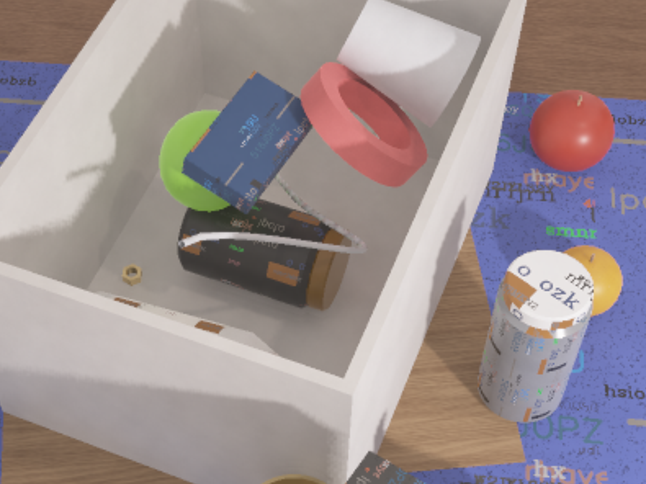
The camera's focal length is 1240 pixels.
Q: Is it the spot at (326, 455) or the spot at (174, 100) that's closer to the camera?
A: The spot at (326, 455) is closer.
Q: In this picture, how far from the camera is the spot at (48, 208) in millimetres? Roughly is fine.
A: About 954 millimetres from the camera.
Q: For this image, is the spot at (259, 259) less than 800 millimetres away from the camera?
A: no
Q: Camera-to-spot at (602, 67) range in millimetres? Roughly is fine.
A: Maybe 2335 millimetres.
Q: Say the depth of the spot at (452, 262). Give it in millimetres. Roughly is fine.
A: I'd estimate 1085 millimetres.
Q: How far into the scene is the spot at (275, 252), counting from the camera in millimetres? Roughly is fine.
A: Maybe 1018 millimetres.
